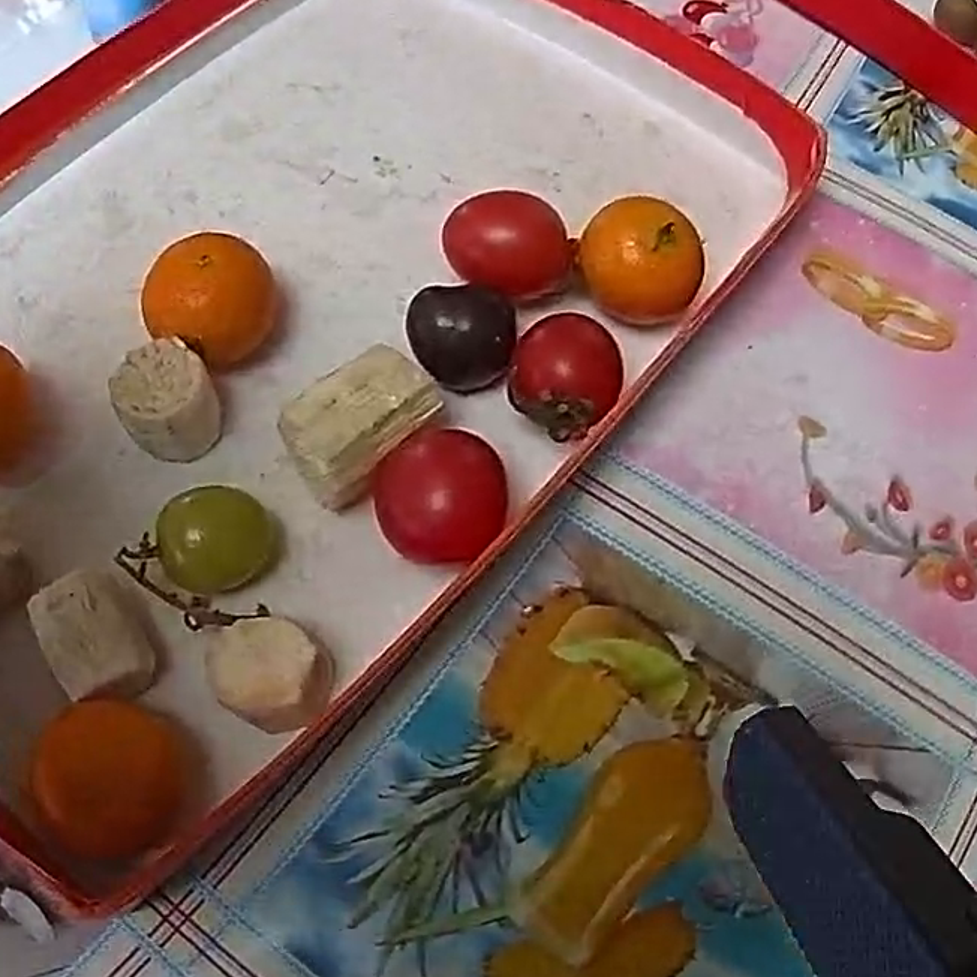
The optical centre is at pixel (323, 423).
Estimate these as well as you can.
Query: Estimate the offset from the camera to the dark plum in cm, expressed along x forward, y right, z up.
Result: [22.9, 2.7, 2.9]
